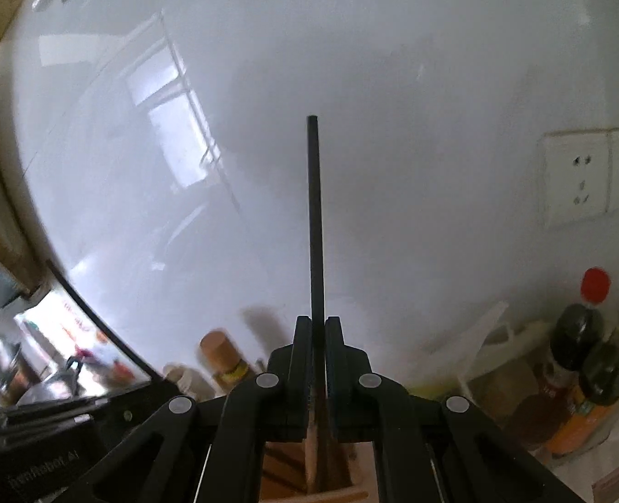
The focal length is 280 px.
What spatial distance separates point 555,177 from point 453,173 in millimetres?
102

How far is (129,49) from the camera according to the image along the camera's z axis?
154 mm

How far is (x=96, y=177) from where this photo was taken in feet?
0.733

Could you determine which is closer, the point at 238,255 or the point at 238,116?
the point at 238,116

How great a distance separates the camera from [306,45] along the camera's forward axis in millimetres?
151

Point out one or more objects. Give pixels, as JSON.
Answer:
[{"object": "thinner black chopstick", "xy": [314, 217]}, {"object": "pot", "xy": [48, 384]}]

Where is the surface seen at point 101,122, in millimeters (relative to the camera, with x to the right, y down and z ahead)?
(-198, -121, 192)

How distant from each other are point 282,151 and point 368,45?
9.8cm

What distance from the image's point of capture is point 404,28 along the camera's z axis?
0.438ft

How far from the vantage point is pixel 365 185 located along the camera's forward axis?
0.650 ft

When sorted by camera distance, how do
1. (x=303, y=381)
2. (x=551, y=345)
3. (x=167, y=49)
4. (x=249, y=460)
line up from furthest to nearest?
(x=551, y=345) > (x=167, y=49) > (x=303, y=381) > (x=249, y=460)

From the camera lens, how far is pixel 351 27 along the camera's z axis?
0.457 ft

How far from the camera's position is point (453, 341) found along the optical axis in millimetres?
247

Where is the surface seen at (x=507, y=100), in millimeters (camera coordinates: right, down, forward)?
(141, -109, 143)

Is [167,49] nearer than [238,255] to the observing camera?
Yes

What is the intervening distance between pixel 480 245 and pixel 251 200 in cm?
19.3

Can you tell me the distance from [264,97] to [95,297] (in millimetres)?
373

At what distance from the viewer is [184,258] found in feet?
0.851
